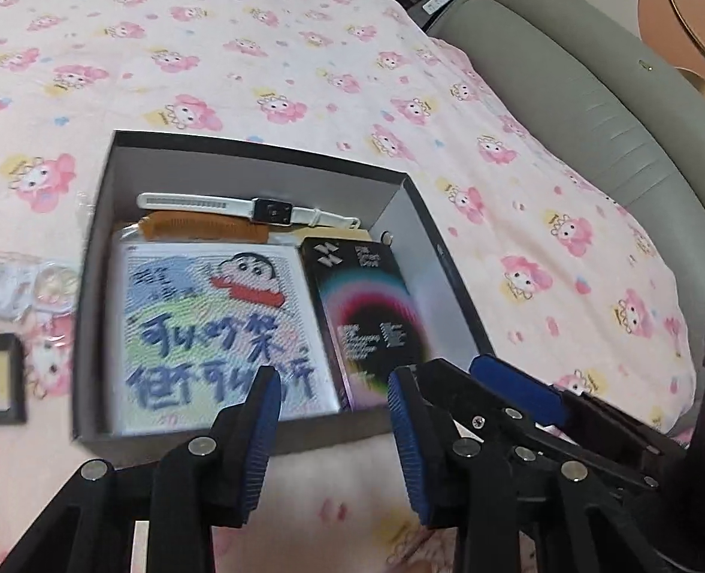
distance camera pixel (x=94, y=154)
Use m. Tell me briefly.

The depth of pixel (x=94, y=154) is 0.322 m.

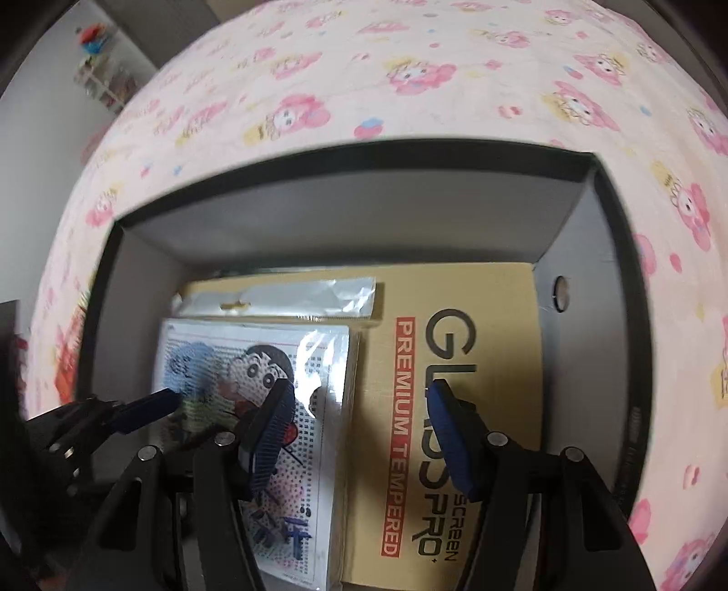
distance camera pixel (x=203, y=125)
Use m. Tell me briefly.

The depth of pixel (x=203, y=125) is 0.306 m.

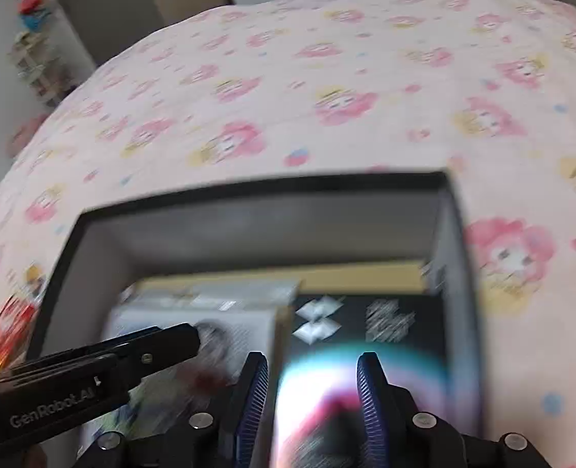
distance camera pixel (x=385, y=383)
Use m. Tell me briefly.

The depth of pixel (x=385, y=383) is 0.090 m.

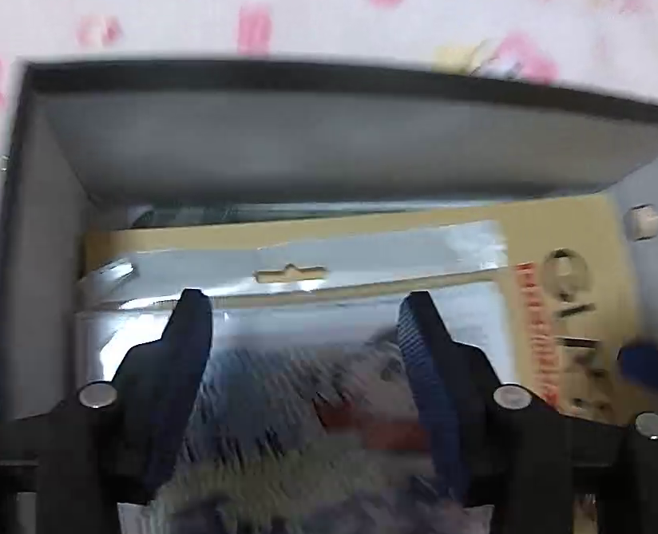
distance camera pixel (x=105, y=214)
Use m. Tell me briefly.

The depth of pixel (x=105, y=214) is 0.172 m.

